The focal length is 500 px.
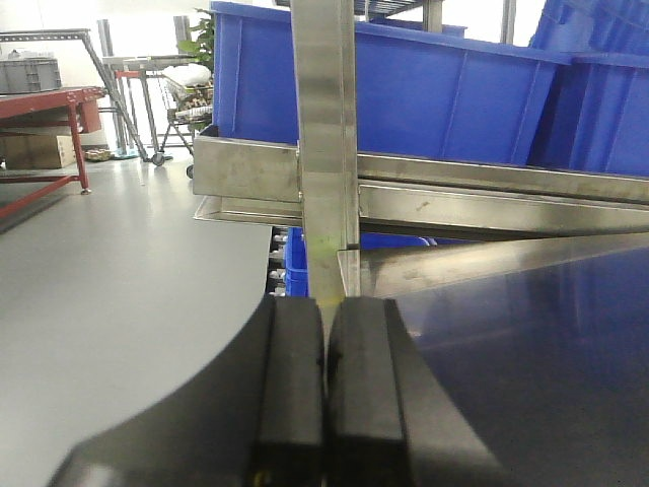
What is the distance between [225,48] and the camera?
2.030 feet

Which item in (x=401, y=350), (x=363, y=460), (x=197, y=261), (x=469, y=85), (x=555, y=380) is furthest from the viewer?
(x=197, y=261)

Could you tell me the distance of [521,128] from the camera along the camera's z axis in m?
0.68

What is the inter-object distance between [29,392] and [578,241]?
4.867ft

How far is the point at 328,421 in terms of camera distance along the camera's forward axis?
0.08m

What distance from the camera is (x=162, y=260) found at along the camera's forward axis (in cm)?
230.5

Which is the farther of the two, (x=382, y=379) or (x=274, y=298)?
(x=274, y=298)

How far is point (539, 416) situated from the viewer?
29.0cm

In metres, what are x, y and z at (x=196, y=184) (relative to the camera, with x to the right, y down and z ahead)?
(-0.136, -0.043, 0.587)

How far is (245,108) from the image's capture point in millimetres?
636

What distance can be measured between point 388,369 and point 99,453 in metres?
0.05

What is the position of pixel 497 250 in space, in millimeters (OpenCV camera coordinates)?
(201, 32, 548)

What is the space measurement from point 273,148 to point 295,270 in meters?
0.59

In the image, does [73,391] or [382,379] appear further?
[73,391]

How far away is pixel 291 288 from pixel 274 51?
0.63 metres

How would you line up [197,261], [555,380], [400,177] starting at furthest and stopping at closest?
[197,261] → [400,177] → [555,380]

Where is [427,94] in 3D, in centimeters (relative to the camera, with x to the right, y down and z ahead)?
(14.9, -16.4, 65.2)

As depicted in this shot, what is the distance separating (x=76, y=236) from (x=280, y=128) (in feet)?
7.65

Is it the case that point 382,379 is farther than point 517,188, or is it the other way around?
point 517,188

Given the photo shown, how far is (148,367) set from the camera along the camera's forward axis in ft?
5.03

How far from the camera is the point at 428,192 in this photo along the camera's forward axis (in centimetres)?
55.8

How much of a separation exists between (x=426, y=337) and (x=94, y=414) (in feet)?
4.13

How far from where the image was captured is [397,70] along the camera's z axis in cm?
63.8
